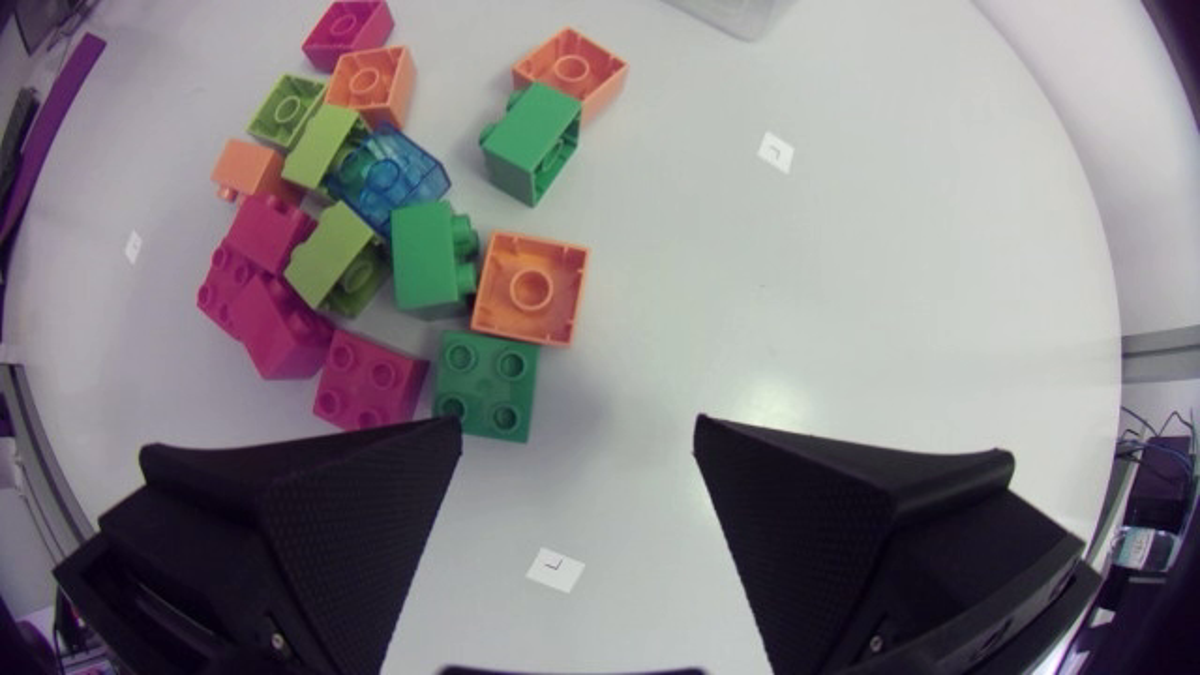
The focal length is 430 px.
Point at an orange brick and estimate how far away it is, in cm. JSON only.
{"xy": [531, 282], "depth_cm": 13.3}
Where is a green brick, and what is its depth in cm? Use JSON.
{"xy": [531, 141], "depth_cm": 12.4}
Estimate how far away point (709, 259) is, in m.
0.157
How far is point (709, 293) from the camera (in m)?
0.156
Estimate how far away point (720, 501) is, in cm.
9.1
